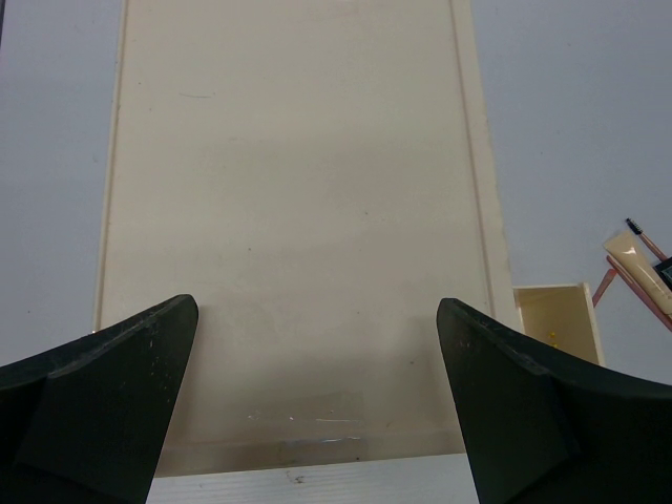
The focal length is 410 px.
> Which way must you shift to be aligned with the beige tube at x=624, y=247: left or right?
Right for the beige tube at x=624, y=247.
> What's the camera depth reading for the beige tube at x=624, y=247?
Roughly 450 mm.
